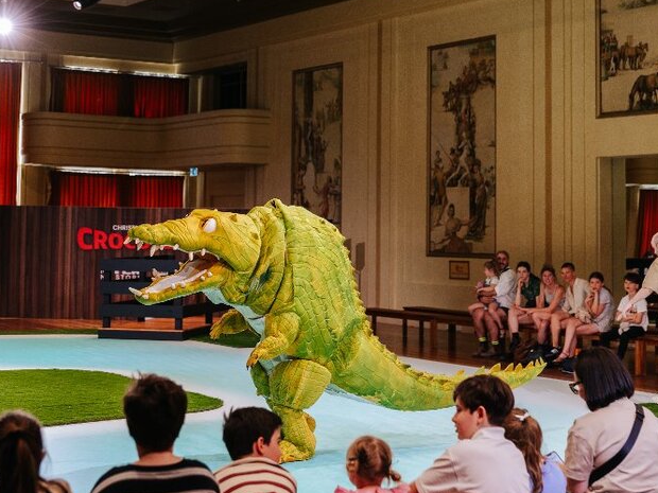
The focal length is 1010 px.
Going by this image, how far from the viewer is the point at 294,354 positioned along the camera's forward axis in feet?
19.7

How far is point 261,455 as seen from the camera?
320 cm

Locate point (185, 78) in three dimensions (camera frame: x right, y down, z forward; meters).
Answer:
(-3.06, -3.57, 21.35)

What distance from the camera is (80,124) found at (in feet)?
64.1

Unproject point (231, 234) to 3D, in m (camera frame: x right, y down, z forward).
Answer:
(-0.56, -0.07, 5.79)

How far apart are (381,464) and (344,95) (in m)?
14.6

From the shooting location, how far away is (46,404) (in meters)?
7.97

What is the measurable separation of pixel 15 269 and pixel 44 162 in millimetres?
3747

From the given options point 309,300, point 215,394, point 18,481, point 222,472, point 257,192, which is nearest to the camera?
point 18,481

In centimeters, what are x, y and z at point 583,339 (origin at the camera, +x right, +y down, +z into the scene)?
(337, 124, 1352)

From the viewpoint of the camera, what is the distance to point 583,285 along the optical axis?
11446mm

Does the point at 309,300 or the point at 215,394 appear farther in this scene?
the point at 215,394

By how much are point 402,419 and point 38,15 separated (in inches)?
564

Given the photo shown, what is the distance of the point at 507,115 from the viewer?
1484 centimetres

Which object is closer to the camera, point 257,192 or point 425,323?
point 425,323

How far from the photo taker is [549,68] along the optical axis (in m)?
14.2

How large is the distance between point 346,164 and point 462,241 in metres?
2.91

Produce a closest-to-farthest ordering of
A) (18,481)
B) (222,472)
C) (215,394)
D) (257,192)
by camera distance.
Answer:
(18,481), (222,472), (215,394), (257,192)

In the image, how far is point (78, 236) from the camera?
16.2m

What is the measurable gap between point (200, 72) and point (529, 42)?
8536 millimetres

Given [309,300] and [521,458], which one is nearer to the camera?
[521,458]

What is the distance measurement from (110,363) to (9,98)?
401 inches

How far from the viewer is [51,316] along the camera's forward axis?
53.1 ft
